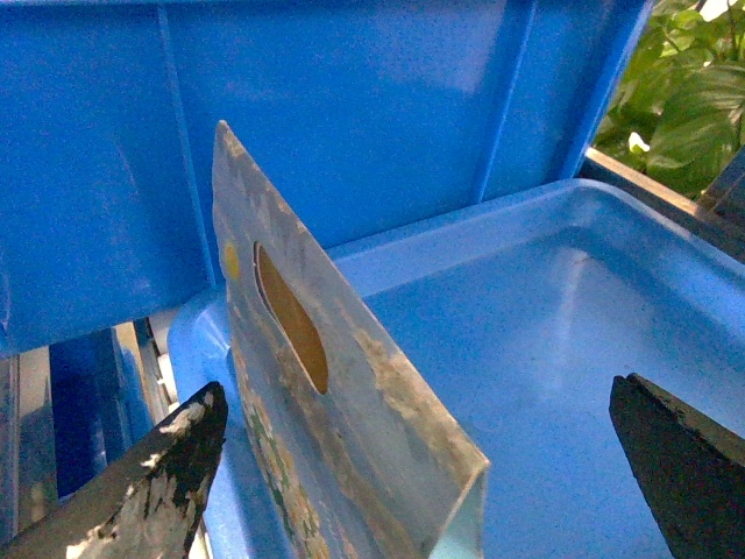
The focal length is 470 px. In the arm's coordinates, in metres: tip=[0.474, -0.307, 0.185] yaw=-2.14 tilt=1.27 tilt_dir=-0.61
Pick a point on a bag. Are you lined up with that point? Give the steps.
Bag: pixel (350, 396)
Where the gripper would land, going straight down: (374, 549)
Offset right in the image ≈ -0.016 m
Offset up in the image ≈ -0.005 m (as if seen from straight overhead; perspective puts the point's pixel above the landing spot)
Image right, in the arm's axes = (cos(yaw), sin(yaw)) = (cos(-2.14), sin(-2.14)) = (-0.539, -0.842)
Image up, in the arm's axes = (-sin(yaw), cos(yaw)) = (0.842, -0.539)
Move = offset right × image right + offset up × image up = -0.016 × (-0.539, -0.842) + (-0.005) × (0.842, -0.539) = (0.004, 0.016) m
Goal = tip + move = (0.474, -0.307) + (0.004, 0.016) = (0.478, -0.291) m
Distance to move = √(0.004² + 0.016²) = 0.016 m
Lined up (within 0.02 m)? 0.016 < 0.02, so yes
